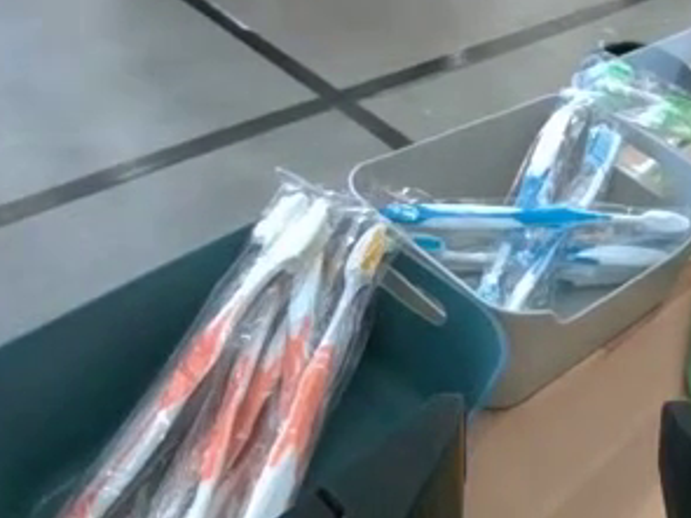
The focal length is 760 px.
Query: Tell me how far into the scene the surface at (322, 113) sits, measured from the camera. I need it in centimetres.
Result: 232.2 centimetres.
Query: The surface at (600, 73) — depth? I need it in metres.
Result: It's 0.506 metres away.
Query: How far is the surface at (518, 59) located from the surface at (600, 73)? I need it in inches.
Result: About 90.4 inches, straight-line.
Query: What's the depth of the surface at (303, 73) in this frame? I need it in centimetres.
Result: 250.8 centimetres.
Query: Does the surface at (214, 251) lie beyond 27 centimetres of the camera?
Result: Yes
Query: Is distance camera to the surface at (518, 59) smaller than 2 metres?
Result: No
